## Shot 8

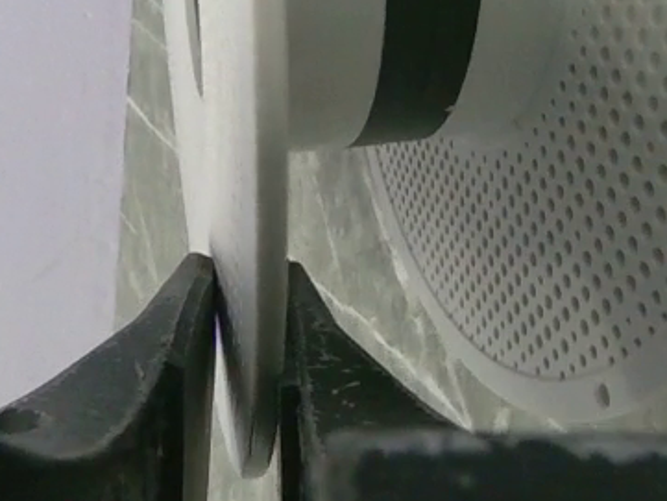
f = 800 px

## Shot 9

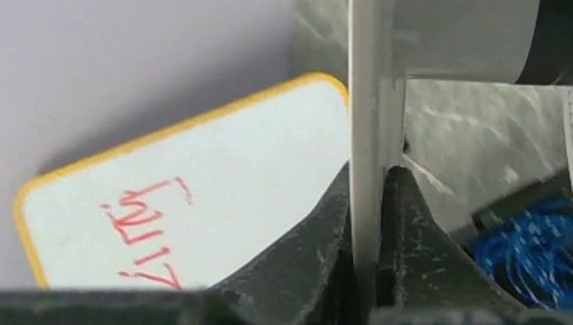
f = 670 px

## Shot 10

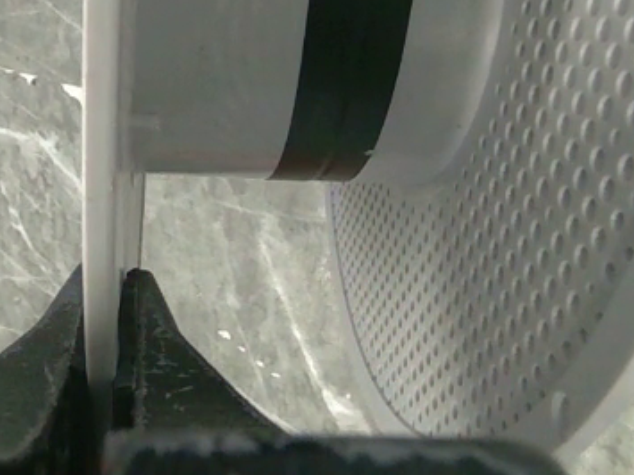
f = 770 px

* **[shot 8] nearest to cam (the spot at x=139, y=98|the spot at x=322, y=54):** The spot at x=322, y=54.
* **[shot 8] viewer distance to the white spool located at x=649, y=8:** 0.12 m.
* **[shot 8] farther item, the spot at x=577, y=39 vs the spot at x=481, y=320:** The spot at x=481, y=320.
